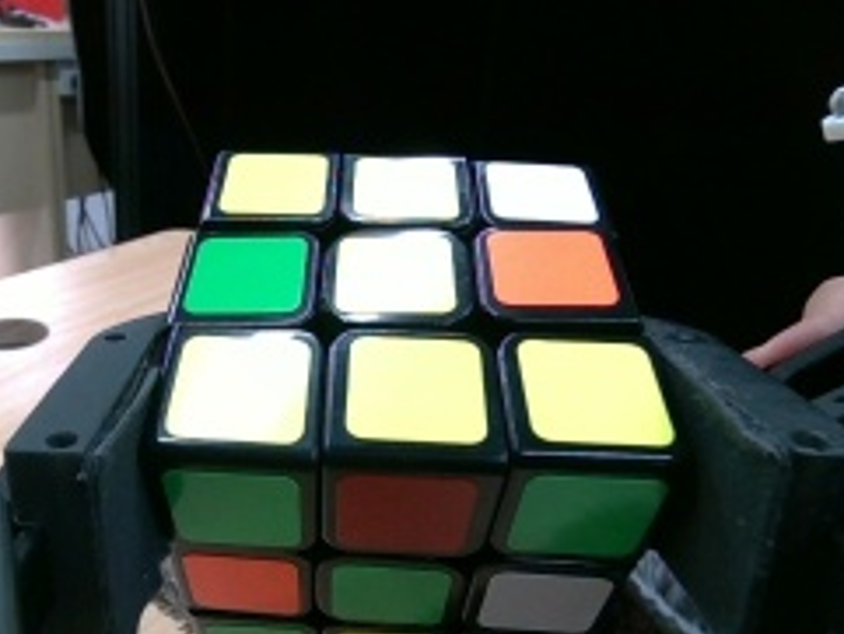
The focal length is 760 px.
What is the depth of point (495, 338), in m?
0.096
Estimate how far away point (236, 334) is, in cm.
9.5
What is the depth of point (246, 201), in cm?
12.0
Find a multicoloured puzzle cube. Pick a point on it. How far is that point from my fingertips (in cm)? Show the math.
Where the fingertips would meet: at (385, 370), depth ≈ 11.2 cm
Multicoloured puzzle cube: at (414, 432), depth ≈ 8.3 cm
Ahead = object depth − fingertip depth = 8.3 − 11.2 = -2.9 cm
Right of the fingertips ≈ 0.1 cm
Down from the fingertips ≈ 0.6 cm
Straight-line distance = √(ahead² + right² + down²) = √((-2.9)² + 0.1² + 0.6²) = 3.0 cm
